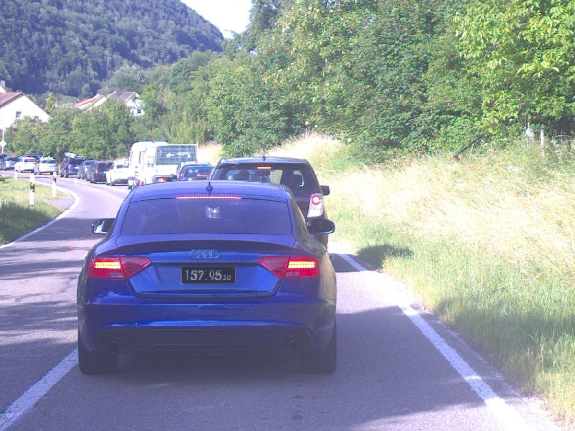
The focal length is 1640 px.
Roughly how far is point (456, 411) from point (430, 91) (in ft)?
141

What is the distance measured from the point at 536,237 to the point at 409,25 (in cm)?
3287

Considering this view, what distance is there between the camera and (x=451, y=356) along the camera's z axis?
13.0 metres

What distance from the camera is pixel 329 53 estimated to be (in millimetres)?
64020

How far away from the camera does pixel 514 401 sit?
1068 centimetres

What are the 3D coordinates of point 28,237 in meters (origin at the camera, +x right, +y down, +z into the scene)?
(-5.07, 0.42, 32.47)

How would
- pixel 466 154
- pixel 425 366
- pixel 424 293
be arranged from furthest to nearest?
pixel 466 154, pixel 424 293, pixel 425 366

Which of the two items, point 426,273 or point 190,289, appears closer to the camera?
point 190,289

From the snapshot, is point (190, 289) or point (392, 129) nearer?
point (190, 289)

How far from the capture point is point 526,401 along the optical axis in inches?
424

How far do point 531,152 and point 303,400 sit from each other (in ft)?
94.7

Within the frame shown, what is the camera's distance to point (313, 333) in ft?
35.5

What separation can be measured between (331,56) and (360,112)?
8.22ft

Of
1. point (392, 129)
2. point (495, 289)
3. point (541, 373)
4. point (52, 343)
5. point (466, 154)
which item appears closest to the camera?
point (541, 373)

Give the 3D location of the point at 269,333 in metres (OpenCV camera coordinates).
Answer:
(-0.12, 0.77, 10.73)

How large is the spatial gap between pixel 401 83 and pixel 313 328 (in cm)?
4368

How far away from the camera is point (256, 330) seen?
10.7m

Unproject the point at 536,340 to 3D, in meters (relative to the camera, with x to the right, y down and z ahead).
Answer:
(2.03, 1.02, 13.36)

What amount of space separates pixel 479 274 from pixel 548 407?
10.4 m

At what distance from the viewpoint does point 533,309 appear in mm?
15565

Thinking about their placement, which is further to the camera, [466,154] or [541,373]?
[466,154]

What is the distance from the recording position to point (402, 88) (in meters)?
53.8

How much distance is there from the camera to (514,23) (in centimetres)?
3031
